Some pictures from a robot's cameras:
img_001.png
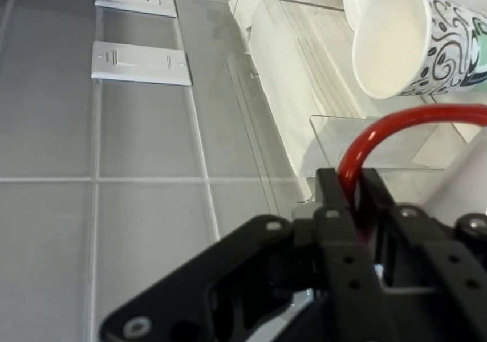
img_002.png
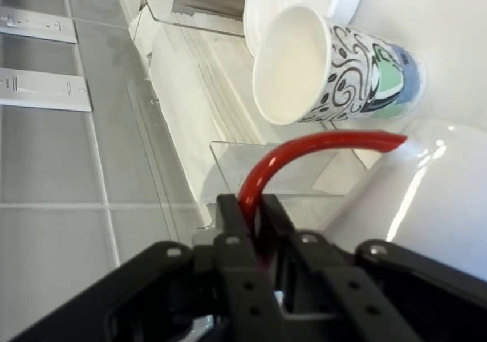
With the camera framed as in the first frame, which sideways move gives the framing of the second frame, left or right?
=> Right
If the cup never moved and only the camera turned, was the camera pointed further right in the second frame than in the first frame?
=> Yes
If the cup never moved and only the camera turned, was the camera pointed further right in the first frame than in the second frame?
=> No
